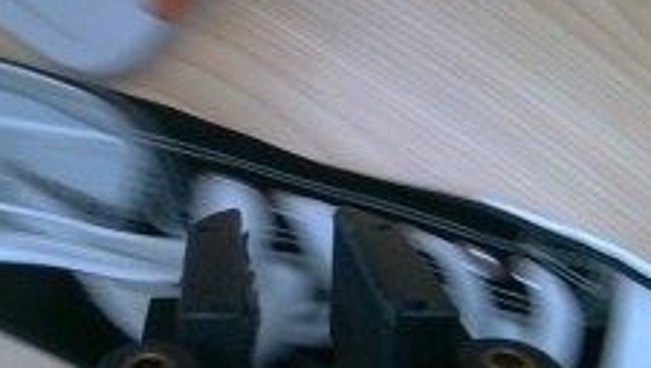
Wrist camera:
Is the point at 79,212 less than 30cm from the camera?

Yes

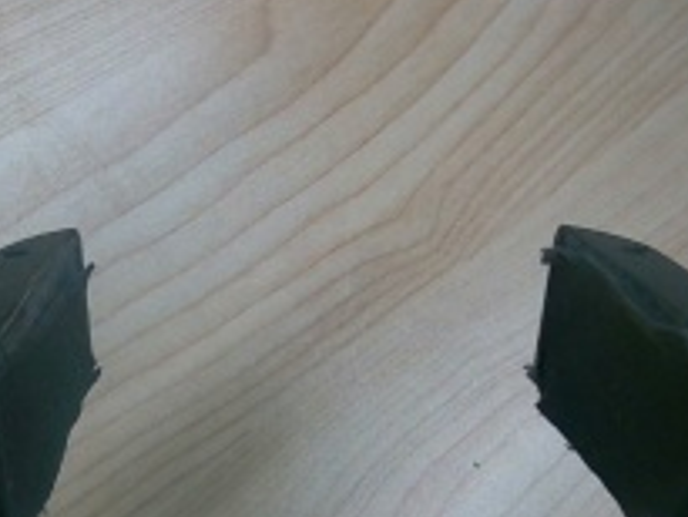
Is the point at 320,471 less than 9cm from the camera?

No

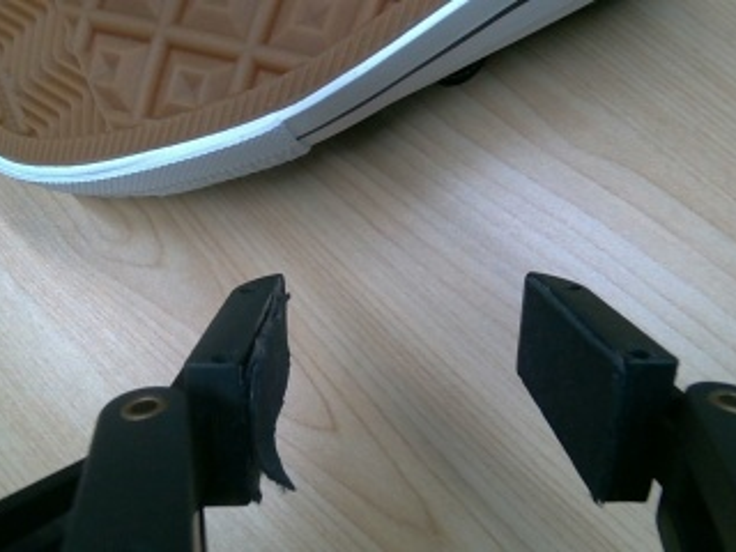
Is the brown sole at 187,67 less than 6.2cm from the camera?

No

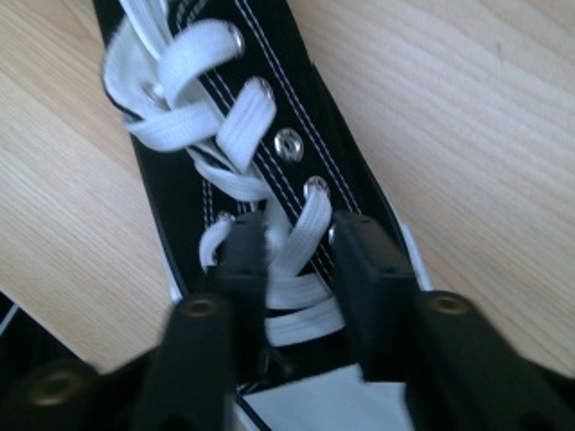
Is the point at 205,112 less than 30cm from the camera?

Yes

